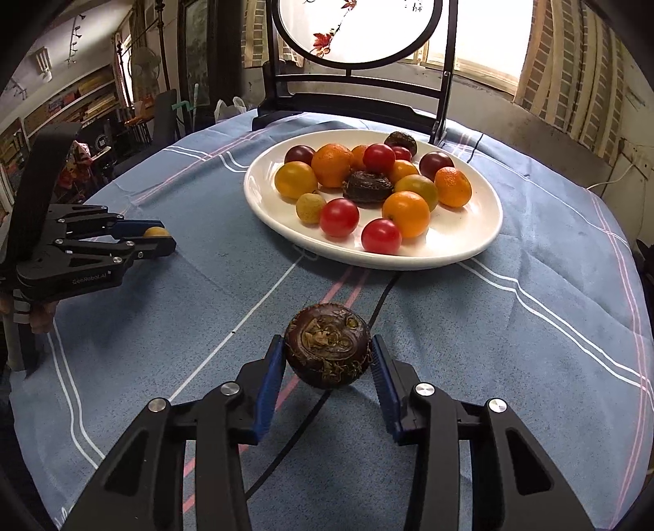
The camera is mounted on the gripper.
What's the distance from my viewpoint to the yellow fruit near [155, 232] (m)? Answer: 0.184 m.
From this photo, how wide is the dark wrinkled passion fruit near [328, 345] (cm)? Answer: 3.9 cm.
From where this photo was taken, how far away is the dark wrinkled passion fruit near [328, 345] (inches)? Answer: 4.2 in.
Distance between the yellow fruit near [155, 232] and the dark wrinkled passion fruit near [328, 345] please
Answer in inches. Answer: 7.3 in.
